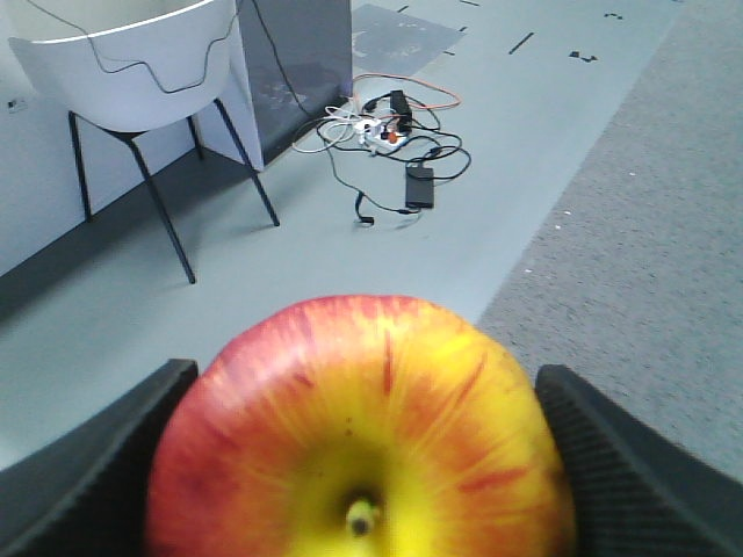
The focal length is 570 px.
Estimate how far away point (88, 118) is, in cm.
150.3
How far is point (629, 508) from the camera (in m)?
0.07
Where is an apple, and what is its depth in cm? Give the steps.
Pixel: (362, 426)
Opposite edges: (167, 425), (547, 425)
Apparent size = 547 − 167 = 380 px
Physical size ≈ 6.2 cm
Distance from the camera = focal length × physical size ÷ apparent size = 570 × 6.2 ÷ 380 = 9.3 cm
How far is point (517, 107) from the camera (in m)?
2.47
